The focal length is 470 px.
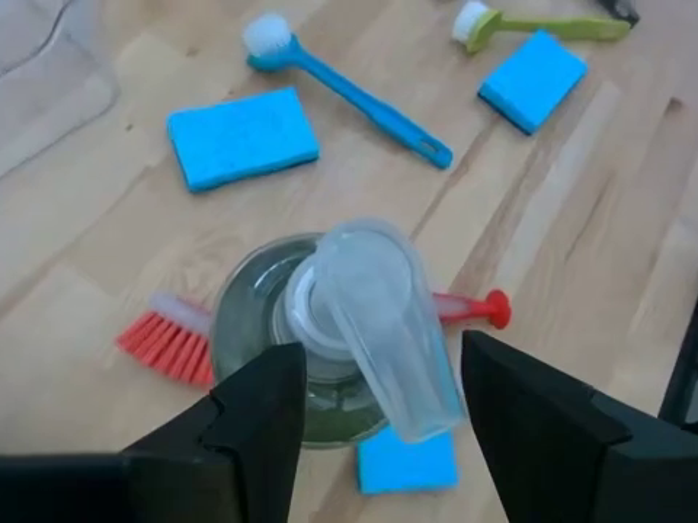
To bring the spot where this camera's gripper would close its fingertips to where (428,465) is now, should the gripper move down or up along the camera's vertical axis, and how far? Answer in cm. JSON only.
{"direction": "down", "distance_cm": 10.7}

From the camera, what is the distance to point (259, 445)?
6.8 centimetres

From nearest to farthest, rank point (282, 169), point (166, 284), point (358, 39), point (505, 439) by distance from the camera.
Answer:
point (505, 439) < point (166, 284) < point (282, 169) < point (358, 39)

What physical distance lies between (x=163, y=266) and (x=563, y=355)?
298 millimetres

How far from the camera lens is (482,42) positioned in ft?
1.479

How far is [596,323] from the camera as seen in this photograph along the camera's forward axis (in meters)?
0.370

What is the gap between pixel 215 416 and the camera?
67mm

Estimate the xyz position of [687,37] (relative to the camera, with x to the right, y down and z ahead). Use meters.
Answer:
(0.369, -0.246, 0.523)

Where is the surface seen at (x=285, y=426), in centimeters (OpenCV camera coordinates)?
(-1.1, 2.9, 8.3)

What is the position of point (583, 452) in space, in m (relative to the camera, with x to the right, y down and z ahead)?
(0.031, 0.025, 0.062)

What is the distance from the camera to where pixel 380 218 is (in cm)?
36.8

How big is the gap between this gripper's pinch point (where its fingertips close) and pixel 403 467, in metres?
0.209

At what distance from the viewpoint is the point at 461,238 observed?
376 millimetres

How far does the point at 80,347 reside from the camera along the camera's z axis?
0.965 ft

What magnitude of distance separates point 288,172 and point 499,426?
1.013 feet

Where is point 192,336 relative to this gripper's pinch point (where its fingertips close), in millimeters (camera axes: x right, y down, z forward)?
(-102, 25, 173)

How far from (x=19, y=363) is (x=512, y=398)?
1.023 feet

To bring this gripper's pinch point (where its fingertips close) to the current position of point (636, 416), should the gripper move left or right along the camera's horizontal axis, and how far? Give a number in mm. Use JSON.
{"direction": "right", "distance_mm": 33}

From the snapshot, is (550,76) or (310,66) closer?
(310,66)

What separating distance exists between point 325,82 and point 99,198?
7.69 inches

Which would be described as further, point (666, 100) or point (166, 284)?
point (666, 100)

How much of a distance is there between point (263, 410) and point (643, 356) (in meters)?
0.385

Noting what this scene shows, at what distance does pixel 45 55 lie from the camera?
1.202 ft

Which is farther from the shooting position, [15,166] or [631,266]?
[631,266]

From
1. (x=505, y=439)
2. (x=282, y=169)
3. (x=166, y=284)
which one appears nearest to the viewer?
(x=505, y=439)

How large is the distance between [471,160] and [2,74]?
38.0 centimetres

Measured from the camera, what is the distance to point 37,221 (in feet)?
1.046
